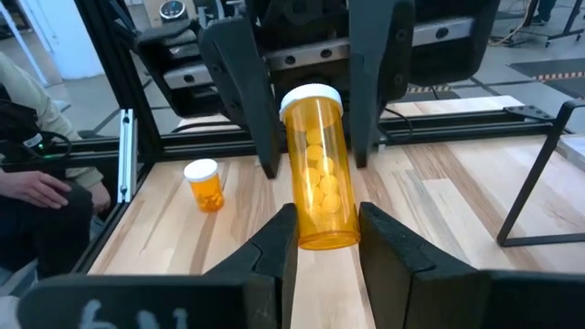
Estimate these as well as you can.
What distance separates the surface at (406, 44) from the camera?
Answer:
14.7 cm
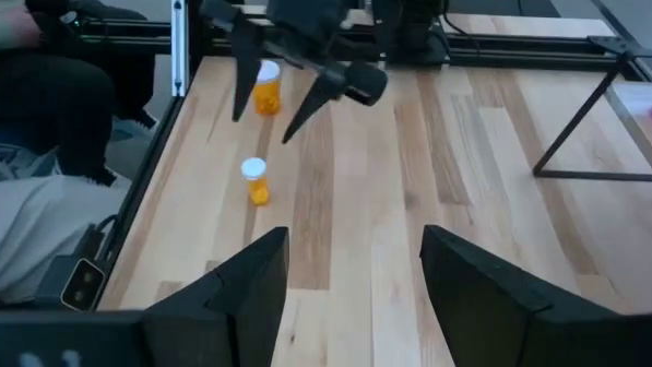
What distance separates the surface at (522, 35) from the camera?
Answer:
63.8 cm
